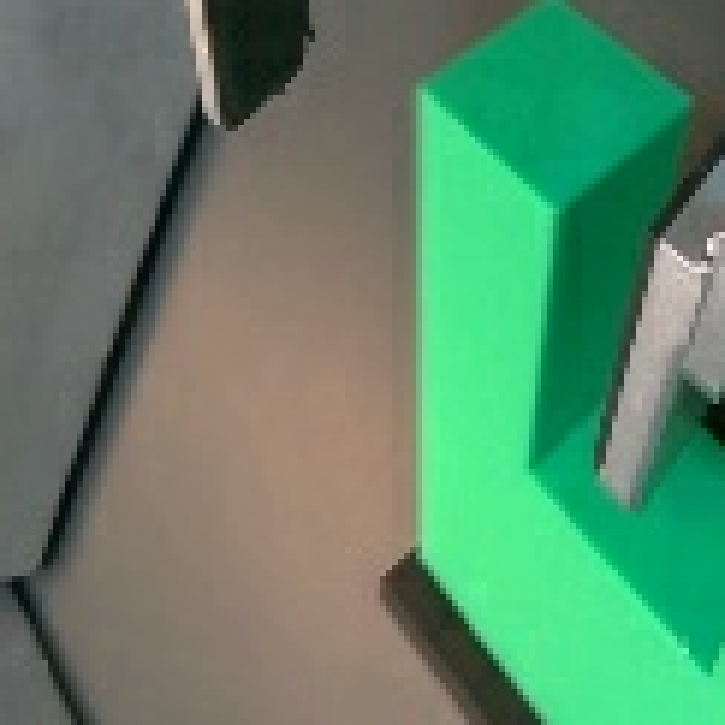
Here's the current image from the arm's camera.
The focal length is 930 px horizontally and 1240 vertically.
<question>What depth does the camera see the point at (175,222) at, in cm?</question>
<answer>33.0 cm.</answer>
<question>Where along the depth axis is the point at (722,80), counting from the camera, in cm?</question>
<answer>21.0 cm.</answer>
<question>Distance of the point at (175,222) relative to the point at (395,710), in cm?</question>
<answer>15.1 cm.</answer>
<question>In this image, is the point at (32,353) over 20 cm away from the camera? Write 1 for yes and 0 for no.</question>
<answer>1</answer>
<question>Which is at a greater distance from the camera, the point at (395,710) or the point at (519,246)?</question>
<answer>The point at (395,710).</answer>
